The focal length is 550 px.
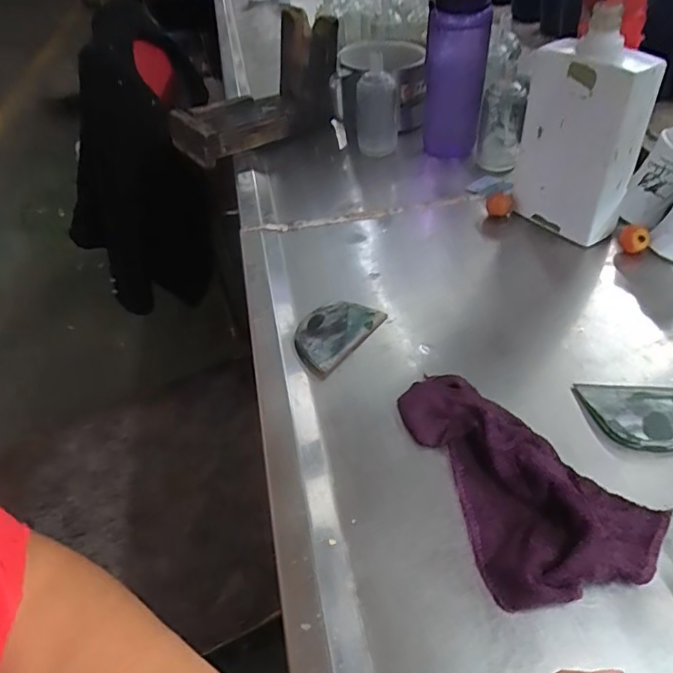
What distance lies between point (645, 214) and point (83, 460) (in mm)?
1081

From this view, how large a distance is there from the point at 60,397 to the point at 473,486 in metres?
1.536

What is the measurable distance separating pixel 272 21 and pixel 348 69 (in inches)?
36.06

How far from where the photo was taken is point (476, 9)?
2.096 feet

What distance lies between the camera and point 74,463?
3.718 feet

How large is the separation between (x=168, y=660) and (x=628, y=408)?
343 mm

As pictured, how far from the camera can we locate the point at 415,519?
355mm

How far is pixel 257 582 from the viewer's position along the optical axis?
2.985 ft

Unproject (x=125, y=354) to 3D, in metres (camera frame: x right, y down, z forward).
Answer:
(-0.597, 0.051, 1.552)

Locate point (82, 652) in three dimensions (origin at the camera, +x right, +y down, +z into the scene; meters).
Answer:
(-0.110, 0.136, 0.237)

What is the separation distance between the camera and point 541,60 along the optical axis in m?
0.517

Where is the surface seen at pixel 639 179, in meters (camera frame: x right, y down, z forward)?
(0.323, -0.167, 0.586)

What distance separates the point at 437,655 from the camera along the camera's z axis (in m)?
0.297

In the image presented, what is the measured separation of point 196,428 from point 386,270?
766 mm

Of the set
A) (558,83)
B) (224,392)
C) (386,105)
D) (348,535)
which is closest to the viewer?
(348,535)

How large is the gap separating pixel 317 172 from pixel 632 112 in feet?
1.315

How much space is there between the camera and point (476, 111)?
0.725 m

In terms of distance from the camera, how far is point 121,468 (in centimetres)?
111.5

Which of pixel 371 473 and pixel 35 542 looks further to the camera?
pixel 371 473

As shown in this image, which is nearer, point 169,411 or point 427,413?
point 427,413

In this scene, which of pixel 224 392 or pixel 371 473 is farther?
pixel 224 392

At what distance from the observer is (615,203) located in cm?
55.2

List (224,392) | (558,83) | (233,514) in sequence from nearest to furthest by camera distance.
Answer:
(558,83) < (233,514) < (224,392)
